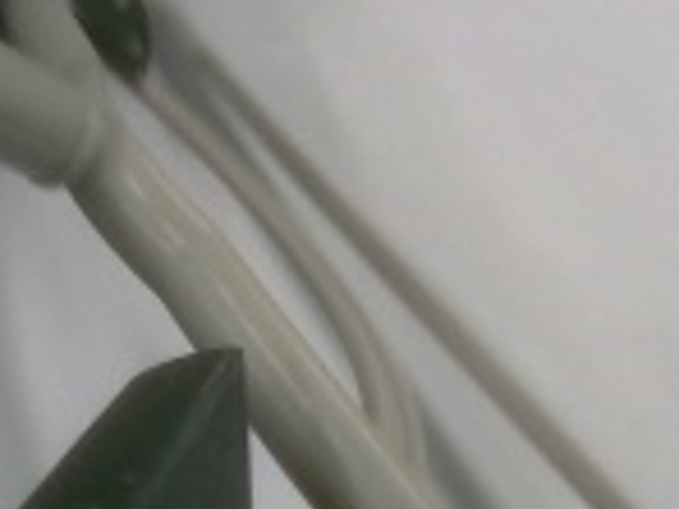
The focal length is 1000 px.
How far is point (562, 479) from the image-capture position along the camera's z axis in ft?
0.729

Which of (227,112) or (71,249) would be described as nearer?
(71,249)

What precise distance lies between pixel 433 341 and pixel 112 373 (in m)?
0.076

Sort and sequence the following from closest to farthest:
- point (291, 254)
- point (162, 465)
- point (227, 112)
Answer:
1. point (162, 465)
2. point (291, 254)
3. point (227, 112)

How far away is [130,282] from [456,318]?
0.264ft

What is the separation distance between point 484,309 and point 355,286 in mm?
33

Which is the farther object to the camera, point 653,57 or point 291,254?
point 653,57

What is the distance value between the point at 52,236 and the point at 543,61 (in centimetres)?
15.0

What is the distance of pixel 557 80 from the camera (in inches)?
11.75

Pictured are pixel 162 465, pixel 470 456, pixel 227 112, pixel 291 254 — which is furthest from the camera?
pixel 227 112

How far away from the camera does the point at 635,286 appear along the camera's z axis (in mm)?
254

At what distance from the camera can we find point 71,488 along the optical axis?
7.5 centimetres

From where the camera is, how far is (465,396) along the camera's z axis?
0.235 m

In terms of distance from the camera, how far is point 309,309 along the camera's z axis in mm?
248

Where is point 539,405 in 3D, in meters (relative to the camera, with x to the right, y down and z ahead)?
(0.048, 0.036, 0.232)

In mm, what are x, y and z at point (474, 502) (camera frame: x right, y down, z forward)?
(30, 55, 218)

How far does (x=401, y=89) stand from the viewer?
295 mm

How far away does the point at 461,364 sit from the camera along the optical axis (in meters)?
0.240

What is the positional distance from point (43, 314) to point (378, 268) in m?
0.082

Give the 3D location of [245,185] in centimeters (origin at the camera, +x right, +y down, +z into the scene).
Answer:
(-2.4, -1.8, 27.0)

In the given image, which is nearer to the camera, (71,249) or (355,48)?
(71,249)

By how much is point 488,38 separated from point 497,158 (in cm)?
4.8

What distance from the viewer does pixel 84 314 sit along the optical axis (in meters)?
0.246
